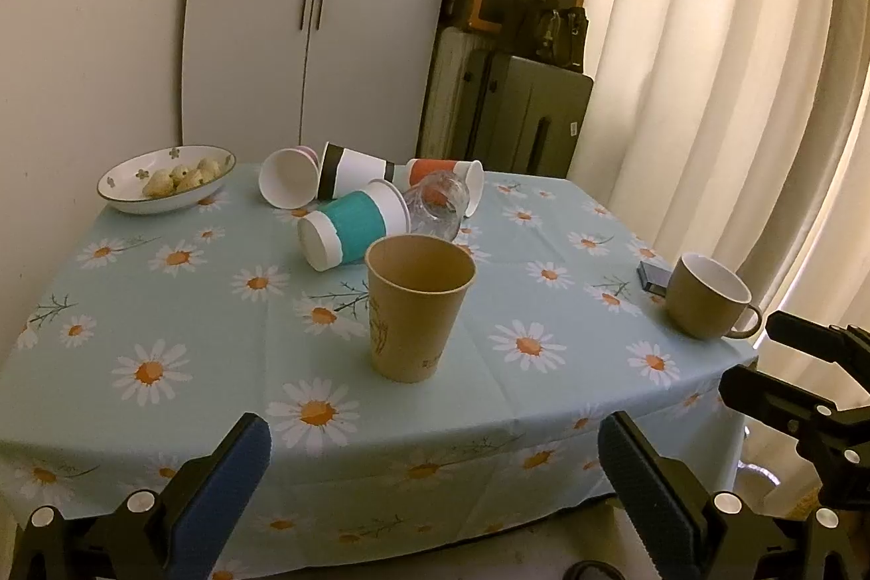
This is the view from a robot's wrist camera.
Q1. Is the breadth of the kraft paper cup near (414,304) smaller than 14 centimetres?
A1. yes

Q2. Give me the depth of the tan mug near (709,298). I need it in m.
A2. ~0.36 metres

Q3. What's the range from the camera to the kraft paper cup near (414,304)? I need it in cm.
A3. ~24 centimetres

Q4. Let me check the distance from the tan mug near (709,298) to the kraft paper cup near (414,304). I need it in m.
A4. ~0.32 metres

